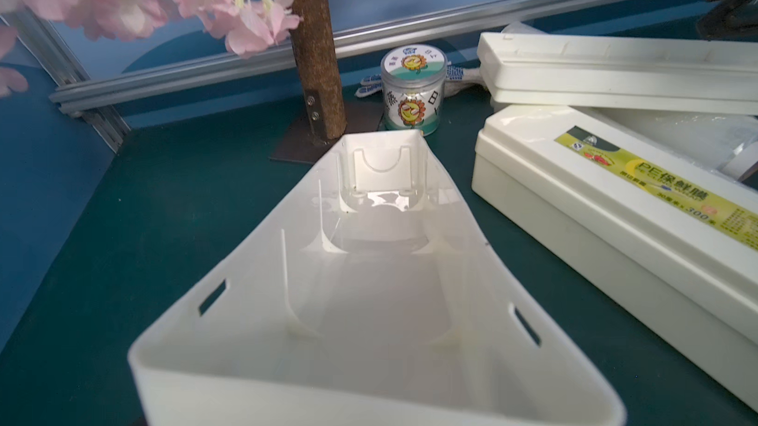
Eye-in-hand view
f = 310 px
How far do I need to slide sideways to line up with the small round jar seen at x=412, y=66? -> Right by 0.074 metres
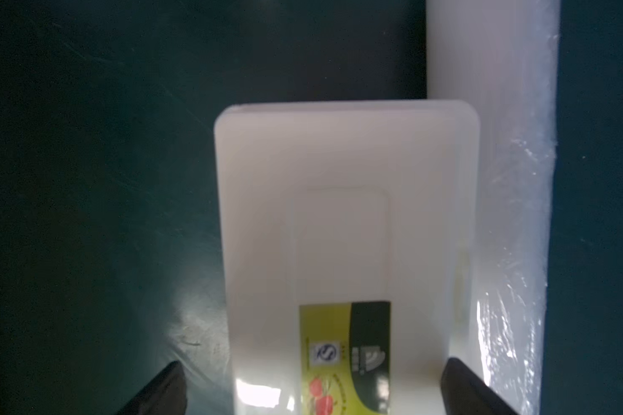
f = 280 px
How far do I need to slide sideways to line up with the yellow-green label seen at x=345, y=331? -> Right by 0.012 metres
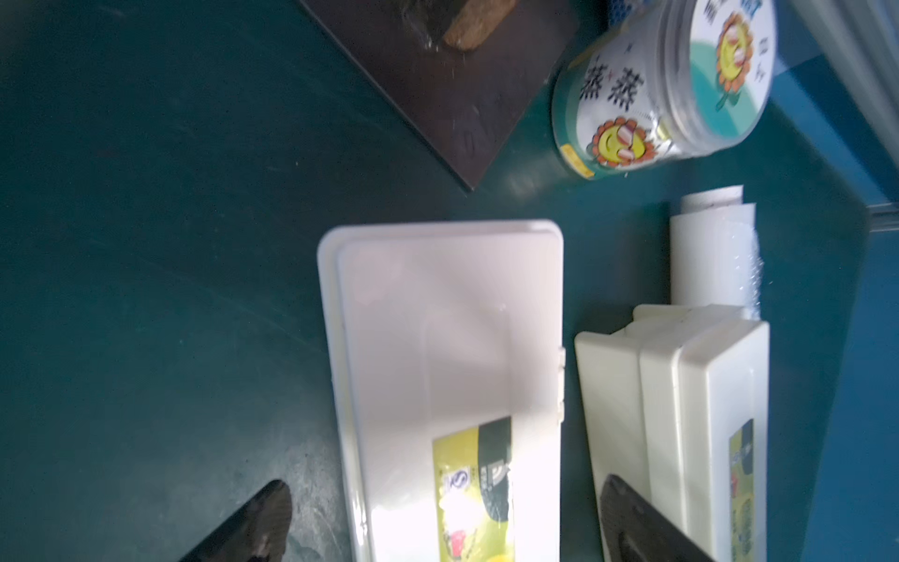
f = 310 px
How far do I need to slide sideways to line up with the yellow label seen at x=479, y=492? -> Right by 0.012 metres
